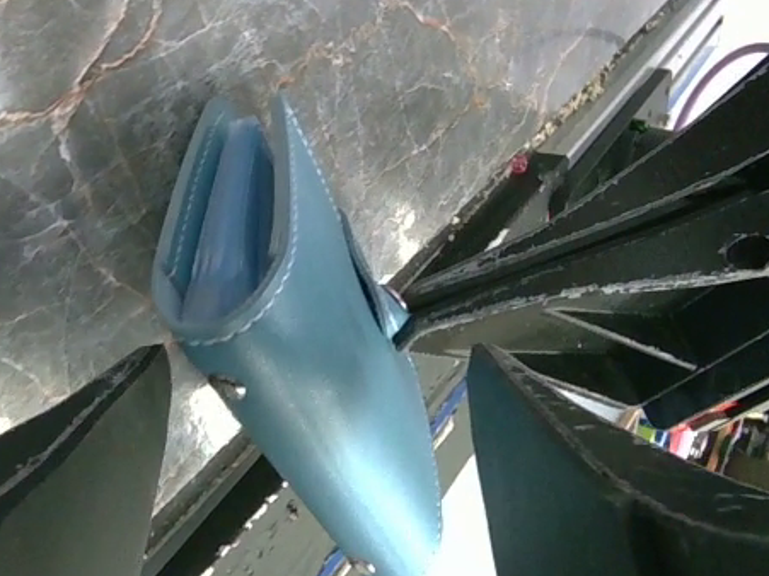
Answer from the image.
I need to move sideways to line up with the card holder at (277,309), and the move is 0.6 centimetres left.
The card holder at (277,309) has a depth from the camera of 12.0 centimetres.
